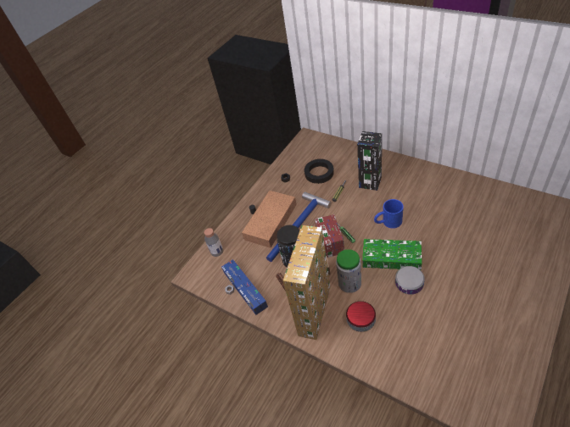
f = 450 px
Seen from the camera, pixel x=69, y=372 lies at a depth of 2.27 m.
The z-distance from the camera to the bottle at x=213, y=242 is 1.51 m.
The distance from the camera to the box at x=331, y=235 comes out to 1.46 m.
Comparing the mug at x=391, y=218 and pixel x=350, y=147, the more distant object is pixel x=350, y=147.
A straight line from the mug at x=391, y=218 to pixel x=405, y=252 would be 0.14 m long.
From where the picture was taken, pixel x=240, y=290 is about 1.41 m away.
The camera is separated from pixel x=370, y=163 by 1.57 m.
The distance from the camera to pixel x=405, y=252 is 1.41 m.
